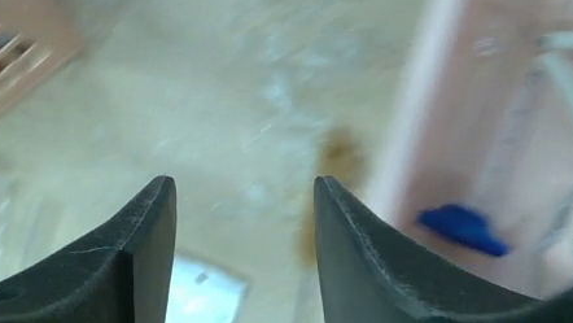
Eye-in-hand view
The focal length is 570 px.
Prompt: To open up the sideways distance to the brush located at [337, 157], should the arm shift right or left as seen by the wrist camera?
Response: left

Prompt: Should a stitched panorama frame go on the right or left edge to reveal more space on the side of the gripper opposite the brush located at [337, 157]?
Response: left

